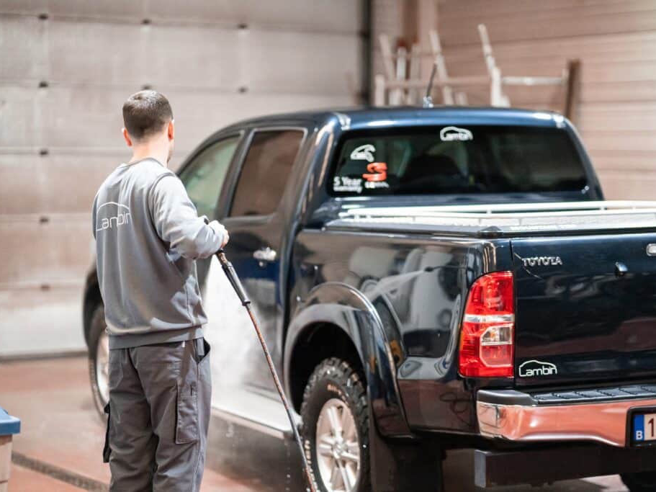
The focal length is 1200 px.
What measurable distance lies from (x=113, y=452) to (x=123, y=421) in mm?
143

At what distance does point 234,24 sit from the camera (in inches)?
445

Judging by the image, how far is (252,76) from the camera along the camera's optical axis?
11400 mm

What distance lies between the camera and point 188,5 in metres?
11.1

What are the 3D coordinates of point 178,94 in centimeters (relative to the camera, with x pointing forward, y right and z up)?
(1108, -138, 140)

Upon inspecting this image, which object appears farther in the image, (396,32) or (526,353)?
(396,32)

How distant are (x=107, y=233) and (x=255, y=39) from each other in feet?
24.1

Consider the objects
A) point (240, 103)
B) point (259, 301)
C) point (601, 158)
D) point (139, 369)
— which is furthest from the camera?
point (240, 103)

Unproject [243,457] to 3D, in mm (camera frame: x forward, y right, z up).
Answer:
(6712, -475, -1182)

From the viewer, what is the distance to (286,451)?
6836mm

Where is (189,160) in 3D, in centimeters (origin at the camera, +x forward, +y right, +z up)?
(713, -82, 51)

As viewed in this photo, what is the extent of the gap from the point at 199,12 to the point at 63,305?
297cm

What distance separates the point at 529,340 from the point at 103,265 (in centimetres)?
157

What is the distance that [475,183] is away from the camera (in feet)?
20.5

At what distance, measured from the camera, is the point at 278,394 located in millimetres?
5911

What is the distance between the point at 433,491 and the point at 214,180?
8.66ft

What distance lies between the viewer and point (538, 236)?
4.44m

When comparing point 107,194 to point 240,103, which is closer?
point 107,194

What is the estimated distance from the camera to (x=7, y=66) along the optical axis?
10.3 metres

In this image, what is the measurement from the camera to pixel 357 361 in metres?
5.22

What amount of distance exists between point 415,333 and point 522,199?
179 centimetres

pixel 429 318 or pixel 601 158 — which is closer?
pixel 429 318

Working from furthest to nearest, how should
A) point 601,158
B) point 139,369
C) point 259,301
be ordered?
point 601,158 → point 259,301 → point 139,369
